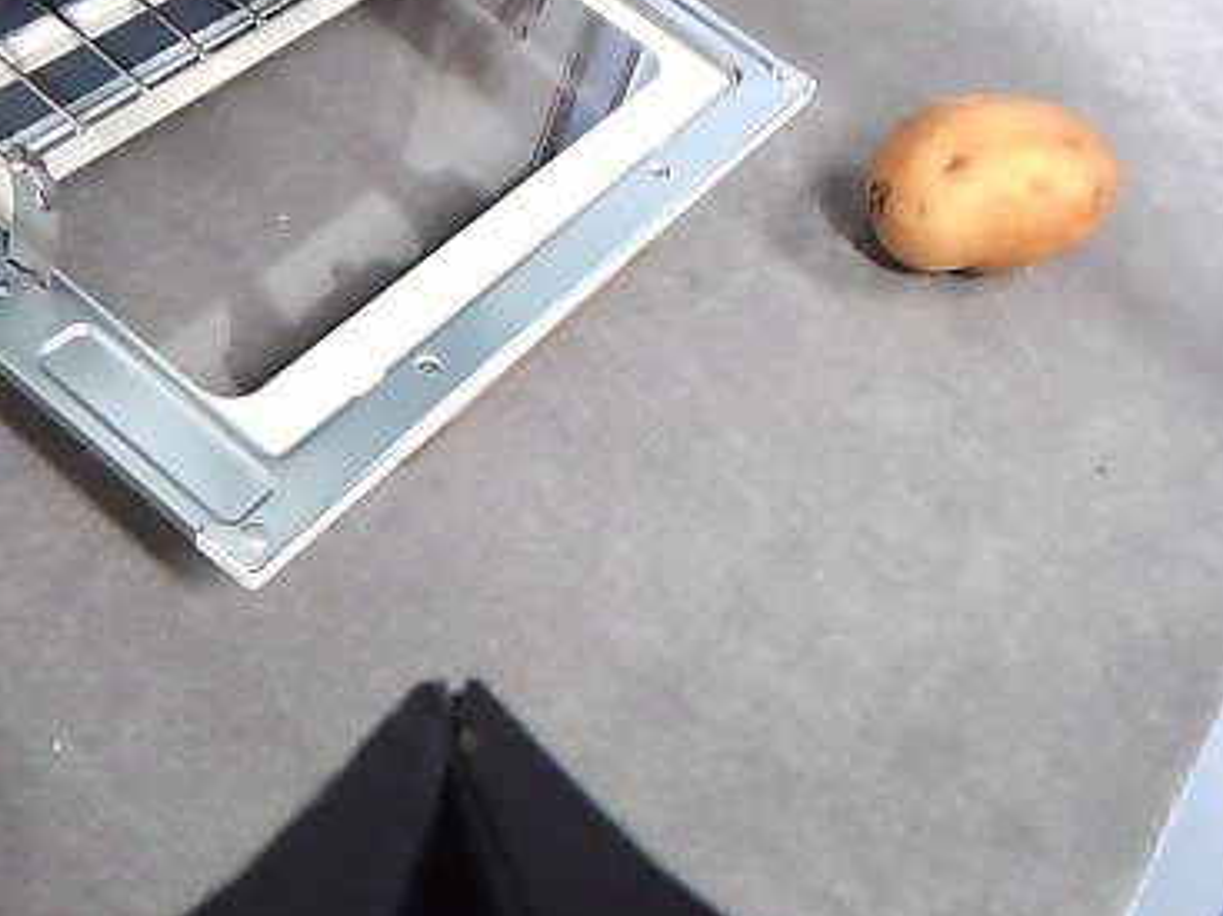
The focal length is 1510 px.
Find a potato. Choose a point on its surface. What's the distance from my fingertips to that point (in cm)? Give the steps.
Where the fingertips would meet: at (459, 791), depth ≈ 12.3 cm
Potato: at (991, 178), depth ≈ 52.4 cm
Ahead = object depth − fingertip depth = 52.4 − 12.3 = 40.1 cm
Right of the fingertips ≈ 18.7 cm
Down from the fingertips ≈ -11.6 cm
Total distance = √(ahead² + right² + down²) = √(40.1² + 18.7² + (-11.6)²) = 45.7 cm
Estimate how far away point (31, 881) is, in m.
0.360
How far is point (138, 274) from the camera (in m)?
0.467
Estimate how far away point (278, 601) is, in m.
0.418
